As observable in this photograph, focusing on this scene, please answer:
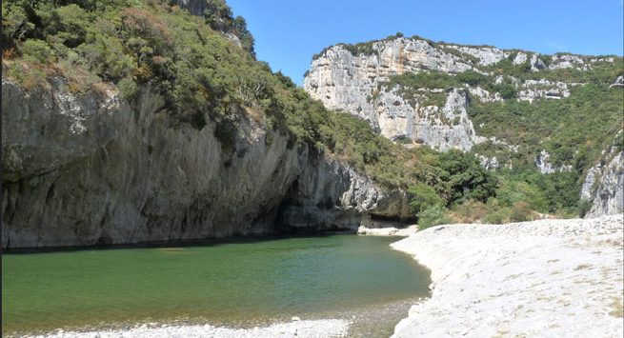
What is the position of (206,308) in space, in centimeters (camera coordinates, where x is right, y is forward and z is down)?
(-365, 1711, 484)

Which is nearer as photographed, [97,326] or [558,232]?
[97,326]

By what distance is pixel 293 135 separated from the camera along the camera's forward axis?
196ft

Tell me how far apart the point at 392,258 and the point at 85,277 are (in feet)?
68.0

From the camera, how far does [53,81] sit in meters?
30.3

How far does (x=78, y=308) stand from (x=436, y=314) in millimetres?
11566

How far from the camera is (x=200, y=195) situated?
4675 cm

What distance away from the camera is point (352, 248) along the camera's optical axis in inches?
1714

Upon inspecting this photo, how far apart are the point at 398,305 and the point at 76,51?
92.6 ft

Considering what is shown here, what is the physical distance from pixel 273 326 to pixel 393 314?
460 cm

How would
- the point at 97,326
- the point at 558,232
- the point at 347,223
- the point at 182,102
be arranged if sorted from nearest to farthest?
the point at 97,326, the point at 558,232, the point at 182,102, the point at 347,223

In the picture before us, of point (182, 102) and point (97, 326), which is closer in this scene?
point (97, 326)

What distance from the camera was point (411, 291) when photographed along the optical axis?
71.5 feet

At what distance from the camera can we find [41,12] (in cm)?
3306

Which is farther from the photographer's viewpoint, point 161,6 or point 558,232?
point 161,6

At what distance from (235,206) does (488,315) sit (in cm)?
4246

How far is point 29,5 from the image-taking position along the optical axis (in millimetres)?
32344

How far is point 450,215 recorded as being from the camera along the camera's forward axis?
251ft

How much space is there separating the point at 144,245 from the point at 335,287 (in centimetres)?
2191

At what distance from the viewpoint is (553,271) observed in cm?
1652

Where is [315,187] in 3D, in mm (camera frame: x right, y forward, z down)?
(528, 68562, 2507)

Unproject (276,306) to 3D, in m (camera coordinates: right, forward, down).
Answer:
(-1.28, 17.97, 4.98)

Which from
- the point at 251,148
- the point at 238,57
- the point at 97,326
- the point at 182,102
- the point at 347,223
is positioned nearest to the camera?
the point at 97,326
